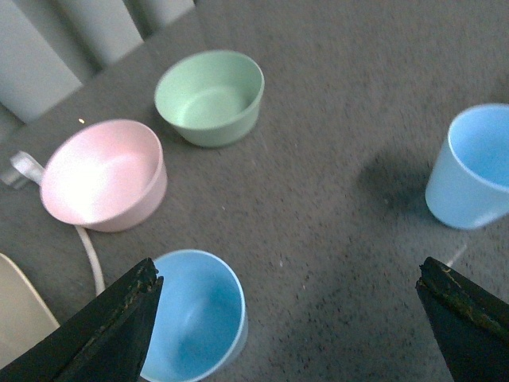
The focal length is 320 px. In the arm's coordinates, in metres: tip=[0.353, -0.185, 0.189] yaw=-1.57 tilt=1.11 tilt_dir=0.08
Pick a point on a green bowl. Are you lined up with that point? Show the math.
Green bowl: at (209, 93)
Where the gripper would land if lowered straight down: (293, 344)
Error right in the picture ≈ -0.090 m
Error up in the picture ≈ 0.285 m
Picture right, in the arm's axes = (cos(yaw), sin(yaw)) = (cos(-1.57), sin(-1.57)) = (0.001, -1.000)
Picture up, in the arm's axes = (-sin(yaw), cos(yaw)) = (1.000, 0.001)
Move = error right * picture right + error up * picture up = -0.090 * (0.001, -1.000) + 0.285 * (1.000, 0.001) = (0.285, 0.090) m
New position = tip + move = (0.353, -0.185) + (0.285, 0.090) = (0.638, -0.095) m
Length of the move = sqrt(0.285^2 + 0.090^2) = 0.299 m
Lined up (within 0.02 m)? 0.299 >= 0.02, so no
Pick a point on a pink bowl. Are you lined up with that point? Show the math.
Pink bowl: at (105, 179)
Where the gripper would land if lowered straight down: (293, 344)
Error right in the picture ≈ -0.196 m
Error up in the picture ≈ 0.163 m
Picture right, in the arm's axes = (cos(yaw), sin(yaw)) = (cos(-1.57), sin(-1.57)) = (0.001, -1.000)
Picture up, in the arm's axes = (-sin(yaw), cos(yaw)) = (1.000, 0.001)
Move = error right * picture right + error up * picture up = -0.196 * (0.001, -1.000) + 0.163 * (1.000, 0.001) = (0.163, 0.196) m
New position = tip + move = (0.353, -0.185) + (0.163, 0.196) = (0.516, 0.011) m
Length of the move = sqrt(0.163^2 + 0.196^2) = 0.255 m
Lined up (within 0.02 m)? 0.255 >= 0.02, so no
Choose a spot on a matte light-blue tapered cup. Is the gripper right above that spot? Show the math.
Matte light-blue tapered cup: at (467, 190)
Where the gripper would land if lowered straight down: (293, 344)
Error right in the picture ≈ 0.128 m
Error up in the picture ≈ 0.090 m
Picture right, in the arm's axes = (cos(yaw), sin(yaw)) = (cos(-1.57), sin(-1.57)) = (0.001, -1.000)
Picture up, in the arm's axes = (-sin(yaw), cos(yaw)) = (1.000, 0.001)
Move = error right * picture right + error up * picture up = 0.128 * (0.001, -1.000) + 0.090 * (1.000, 0.001) = (0.090, -0.128) m
New position = tip + move = (0.353, -0.185) + (0.090, -0.128) = (0.443, -0.313) m
Length of the move = sqrt(0.090^2 + (-0.128)^2) = 0.156 m
Lined up (within 0.02 m)? 0.156 >= 0.02, so no
